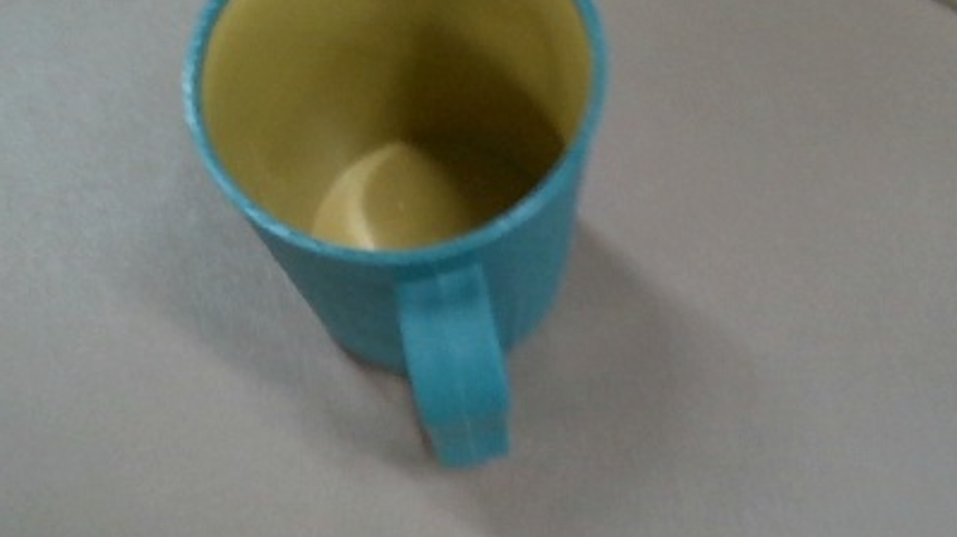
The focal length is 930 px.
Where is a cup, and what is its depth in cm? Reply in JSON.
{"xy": [394, 73], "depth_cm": 24.0}
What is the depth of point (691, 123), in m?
0.286
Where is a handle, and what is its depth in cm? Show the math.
Position in the image: (452, 348)
Endpoints: (411, 378), (503, 357)
Size in the image = √((503 - 411)² + (378 - 357)²) = 94 px
Real size ≈ 1.7 cm
Distance from the camera = focal length · real size / size in the image = 930 · 1.7 / 94 = 16.8 cm
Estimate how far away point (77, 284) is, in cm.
26.7
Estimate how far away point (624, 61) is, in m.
0.294
